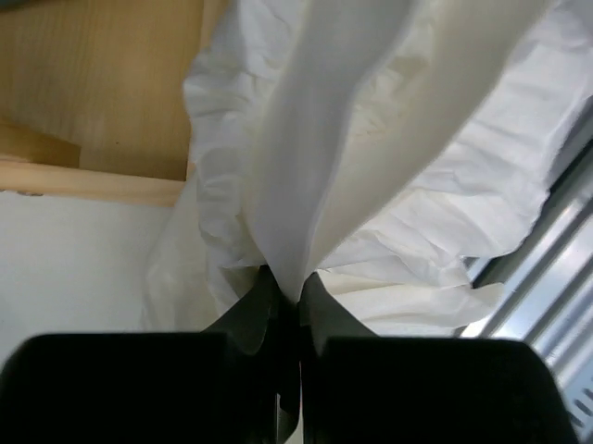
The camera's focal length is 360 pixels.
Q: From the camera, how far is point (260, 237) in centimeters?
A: 12.6
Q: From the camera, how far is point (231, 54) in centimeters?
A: 14.6
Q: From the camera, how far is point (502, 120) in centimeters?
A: 22.3
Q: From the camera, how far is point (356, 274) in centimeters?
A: 20.0
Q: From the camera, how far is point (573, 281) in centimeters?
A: 26.1
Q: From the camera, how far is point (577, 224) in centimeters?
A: 26.0
